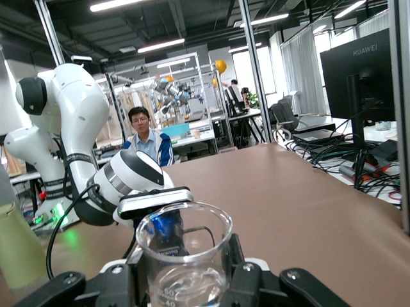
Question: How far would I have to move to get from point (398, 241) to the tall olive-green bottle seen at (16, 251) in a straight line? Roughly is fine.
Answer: 28 inches

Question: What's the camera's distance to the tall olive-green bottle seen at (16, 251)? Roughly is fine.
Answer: 18 inches

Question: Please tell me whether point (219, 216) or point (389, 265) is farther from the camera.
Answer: point (389, 265)

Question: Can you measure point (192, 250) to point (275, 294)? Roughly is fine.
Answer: 3 inches

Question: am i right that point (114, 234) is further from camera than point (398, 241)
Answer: yes

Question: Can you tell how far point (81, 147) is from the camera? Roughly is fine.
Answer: 21 inches

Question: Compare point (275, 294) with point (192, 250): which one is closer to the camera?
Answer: point (275, 294)

